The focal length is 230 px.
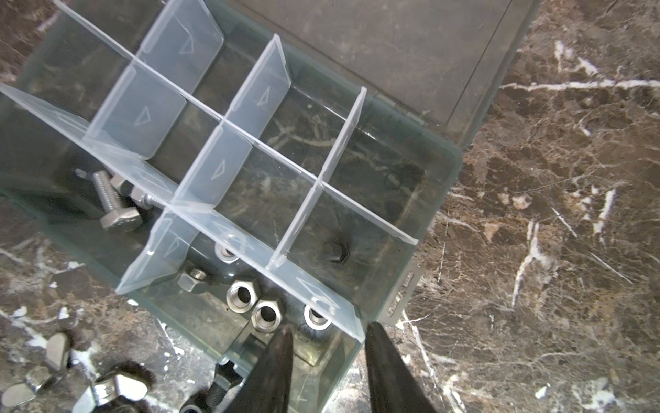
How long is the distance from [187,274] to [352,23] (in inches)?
9.74

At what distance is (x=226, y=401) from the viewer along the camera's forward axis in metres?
0.195

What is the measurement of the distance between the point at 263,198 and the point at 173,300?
9.7cm

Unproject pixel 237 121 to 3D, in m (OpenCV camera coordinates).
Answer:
(-0.065, -0.054, 0.162)

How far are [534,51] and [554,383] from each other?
26.9 cm

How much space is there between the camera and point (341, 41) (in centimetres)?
21.3

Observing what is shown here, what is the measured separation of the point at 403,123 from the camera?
0.535 ft

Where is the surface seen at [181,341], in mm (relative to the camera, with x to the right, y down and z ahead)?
(-128, 110, 199)

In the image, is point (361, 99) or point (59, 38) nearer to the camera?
point (361, 99)

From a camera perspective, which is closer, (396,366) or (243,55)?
(396,366)

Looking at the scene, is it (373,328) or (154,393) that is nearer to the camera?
(373,328)

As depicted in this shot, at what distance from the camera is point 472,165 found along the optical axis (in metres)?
0.204

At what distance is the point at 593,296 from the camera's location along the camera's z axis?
0.640 feet

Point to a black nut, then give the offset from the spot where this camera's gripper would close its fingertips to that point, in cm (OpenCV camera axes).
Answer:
(335, 252), offset (0.6, -1.2, 10.6)

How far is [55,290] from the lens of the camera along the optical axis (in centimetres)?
20.4

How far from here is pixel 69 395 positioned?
19.8 centimetres

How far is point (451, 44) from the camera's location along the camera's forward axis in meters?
0.211

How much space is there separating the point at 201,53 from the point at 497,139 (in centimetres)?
26.5
